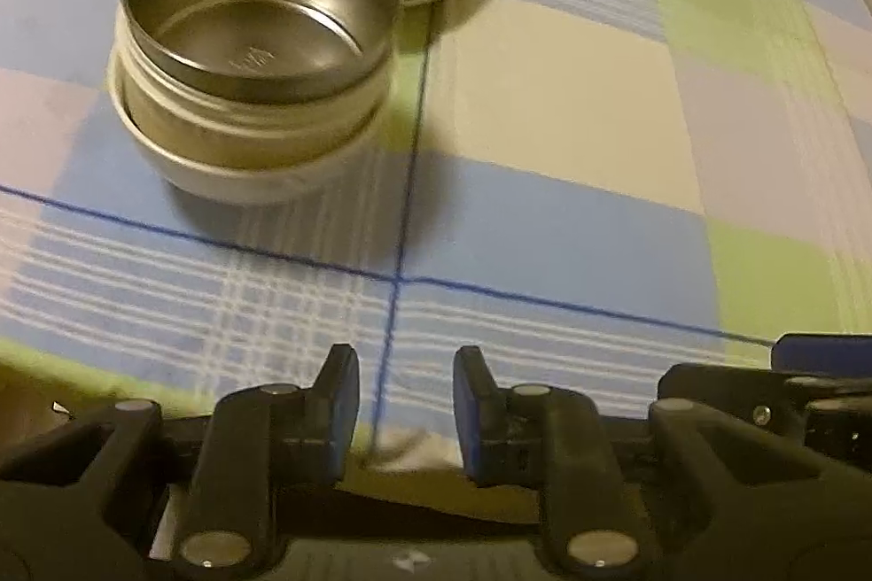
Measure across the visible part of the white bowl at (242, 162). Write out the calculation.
Real size ≈ 9.7 cm
Opposite edges: (123, 85), (362, 123)
Size in the image = √((362 − 123)² + (123 − 85)²) = 242 px
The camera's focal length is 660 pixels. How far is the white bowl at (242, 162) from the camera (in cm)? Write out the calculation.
Distance = focal length × real size / size in the image = 660 × 9.7 / 242 = 26.5 cm
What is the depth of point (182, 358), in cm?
26.6
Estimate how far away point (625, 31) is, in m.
0.441
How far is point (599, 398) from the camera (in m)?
0.290
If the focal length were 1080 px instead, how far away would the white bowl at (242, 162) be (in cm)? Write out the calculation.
Distance = focal length × real size / size in the image = 1080 × 9.7 / 242 = 43.3 cm
